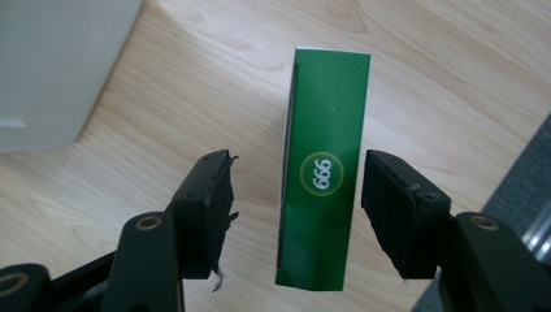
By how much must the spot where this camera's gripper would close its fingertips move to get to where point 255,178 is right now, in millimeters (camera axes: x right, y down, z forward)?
(-26, 14, 138)

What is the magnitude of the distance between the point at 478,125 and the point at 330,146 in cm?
20.6

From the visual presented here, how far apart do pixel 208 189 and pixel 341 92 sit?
60mm

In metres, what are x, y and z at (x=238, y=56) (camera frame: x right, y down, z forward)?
(-0.031, -0.085, 0.242)

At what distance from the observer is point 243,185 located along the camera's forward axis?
0.823 feet

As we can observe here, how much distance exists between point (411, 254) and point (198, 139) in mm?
208

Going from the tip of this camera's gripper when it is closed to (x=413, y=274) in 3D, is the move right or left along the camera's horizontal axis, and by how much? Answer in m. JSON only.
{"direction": "right", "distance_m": 0.029}

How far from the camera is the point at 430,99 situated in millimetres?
239

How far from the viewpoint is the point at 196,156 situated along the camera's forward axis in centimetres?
25.0

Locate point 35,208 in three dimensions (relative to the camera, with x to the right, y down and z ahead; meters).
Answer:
(-0.221, 0.049, 0.259)

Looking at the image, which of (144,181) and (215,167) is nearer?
(215,167)

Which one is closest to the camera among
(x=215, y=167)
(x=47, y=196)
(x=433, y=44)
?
(x=215, y=167)

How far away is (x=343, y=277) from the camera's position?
4.29 inches

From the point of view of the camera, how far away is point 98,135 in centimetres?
25.2

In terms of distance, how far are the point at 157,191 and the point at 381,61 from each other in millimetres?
226

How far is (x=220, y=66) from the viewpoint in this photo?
0.798ft

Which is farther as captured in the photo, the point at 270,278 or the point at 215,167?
the point at 270,278

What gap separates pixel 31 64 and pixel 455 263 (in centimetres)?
22.9

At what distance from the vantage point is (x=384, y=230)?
8.8 centimetres

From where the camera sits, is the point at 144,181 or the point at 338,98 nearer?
the point at 338,98

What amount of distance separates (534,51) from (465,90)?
6.2 centimetres

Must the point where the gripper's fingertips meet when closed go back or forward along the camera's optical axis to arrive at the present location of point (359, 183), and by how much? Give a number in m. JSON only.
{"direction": "forward", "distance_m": 0.132}

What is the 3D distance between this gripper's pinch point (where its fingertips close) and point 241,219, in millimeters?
155

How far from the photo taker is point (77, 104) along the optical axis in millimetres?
224

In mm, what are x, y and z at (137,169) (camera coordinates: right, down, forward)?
(-124, 13, 253)

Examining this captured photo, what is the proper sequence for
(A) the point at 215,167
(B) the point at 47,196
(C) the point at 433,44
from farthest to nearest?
(B) the point at 47,196 > (C) the point at 433,44 > (A) the point at 215,167

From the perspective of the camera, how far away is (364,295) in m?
0.255
